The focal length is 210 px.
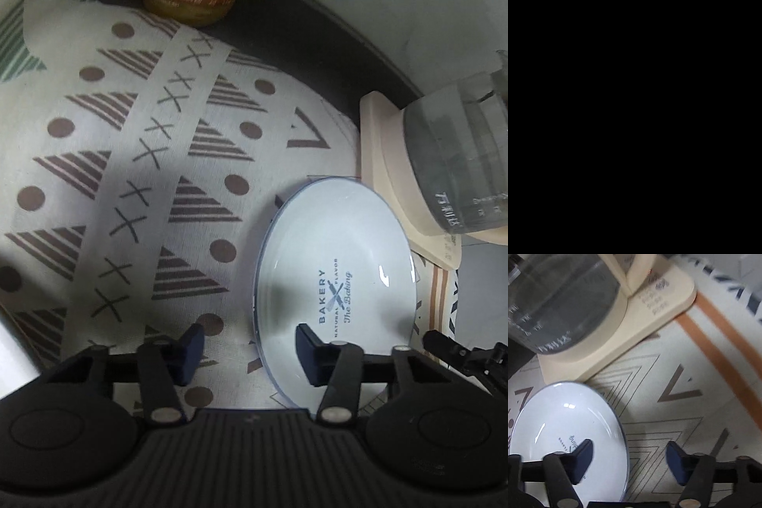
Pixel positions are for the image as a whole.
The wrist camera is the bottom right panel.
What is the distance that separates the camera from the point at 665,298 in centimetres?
21.5

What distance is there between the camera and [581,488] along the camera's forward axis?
204mm

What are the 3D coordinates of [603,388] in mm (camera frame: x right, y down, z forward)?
(-35, 8, 234)

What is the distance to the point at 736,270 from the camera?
1.721 feet

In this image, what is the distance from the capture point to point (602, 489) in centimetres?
19.6

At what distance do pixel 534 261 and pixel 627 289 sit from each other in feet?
0.37

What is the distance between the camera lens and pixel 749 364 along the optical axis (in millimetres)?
184

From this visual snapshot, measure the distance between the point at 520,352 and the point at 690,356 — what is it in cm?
27.3

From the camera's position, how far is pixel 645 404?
0.692 feet

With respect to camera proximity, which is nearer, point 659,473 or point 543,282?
point 543,282

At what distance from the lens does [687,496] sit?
0.195 feet

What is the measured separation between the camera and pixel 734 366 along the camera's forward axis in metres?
0.19

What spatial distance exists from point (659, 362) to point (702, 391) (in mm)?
56

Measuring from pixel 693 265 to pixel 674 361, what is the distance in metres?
0.14

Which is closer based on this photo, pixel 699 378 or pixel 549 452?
pixel 699 378

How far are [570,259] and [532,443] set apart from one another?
21.6 centimetres

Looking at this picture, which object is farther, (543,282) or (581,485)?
(581,485)

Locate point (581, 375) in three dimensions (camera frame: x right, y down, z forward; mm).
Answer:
(-60, -6, 228)

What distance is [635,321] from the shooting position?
0.22 m

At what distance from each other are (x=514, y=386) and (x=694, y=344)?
0.27 meters

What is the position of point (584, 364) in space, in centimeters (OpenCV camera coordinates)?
(-5.6, -1.9, 22.7)

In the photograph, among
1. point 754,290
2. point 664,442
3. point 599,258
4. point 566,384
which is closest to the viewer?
point 599,258

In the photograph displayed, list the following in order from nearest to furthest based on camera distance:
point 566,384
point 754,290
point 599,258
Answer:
point 599,258
point 566,384
point 754,290
